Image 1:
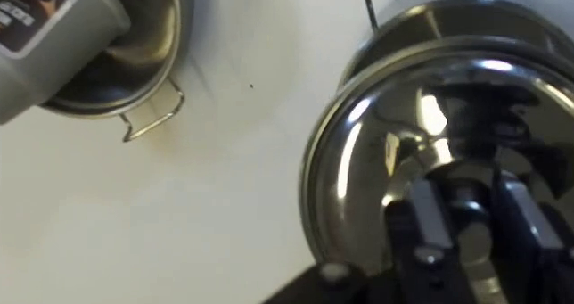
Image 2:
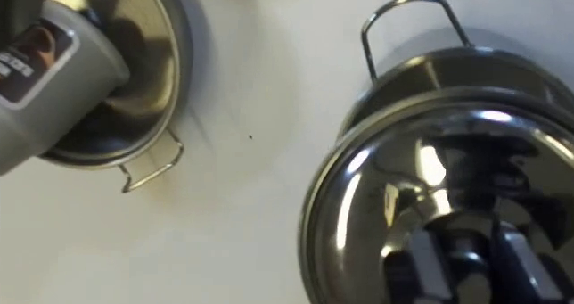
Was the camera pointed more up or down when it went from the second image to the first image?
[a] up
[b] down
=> b
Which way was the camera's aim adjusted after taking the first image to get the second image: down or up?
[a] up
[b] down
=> a
